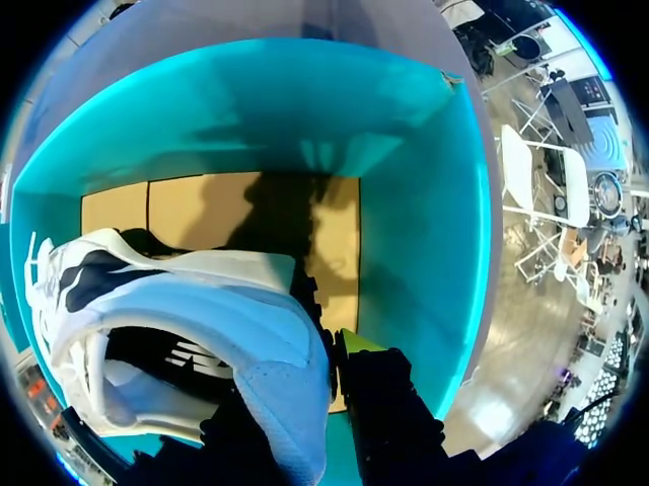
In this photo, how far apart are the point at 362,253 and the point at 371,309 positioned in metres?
0.05

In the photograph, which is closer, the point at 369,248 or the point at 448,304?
the point at 448,304

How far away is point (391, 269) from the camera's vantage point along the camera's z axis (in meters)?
0.14

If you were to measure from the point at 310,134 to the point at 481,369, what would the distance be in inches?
17.21

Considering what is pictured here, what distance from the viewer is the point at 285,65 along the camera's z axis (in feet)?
0.18

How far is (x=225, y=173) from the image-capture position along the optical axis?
6.73 inches

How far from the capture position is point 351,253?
0.20 meters

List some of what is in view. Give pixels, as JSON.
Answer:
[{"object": "tan cardboard liner", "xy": [118, 207]}]

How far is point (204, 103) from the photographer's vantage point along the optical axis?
6.9cm

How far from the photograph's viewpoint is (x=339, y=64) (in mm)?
53

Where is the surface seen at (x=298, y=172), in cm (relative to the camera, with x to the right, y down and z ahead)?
(-2.1, -6.6, 18.0)

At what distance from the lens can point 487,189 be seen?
2.37 inches

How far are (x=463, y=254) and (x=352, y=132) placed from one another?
85mm

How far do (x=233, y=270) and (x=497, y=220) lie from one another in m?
0.33

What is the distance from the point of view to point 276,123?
0.10m

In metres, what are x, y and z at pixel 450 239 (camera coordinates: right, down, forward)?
(0.053, -0.004, 0.078)

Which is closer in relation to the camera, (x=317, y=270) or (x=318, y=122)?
(x=318, y=122)

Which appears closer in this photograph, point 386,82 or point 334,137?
point 386,82
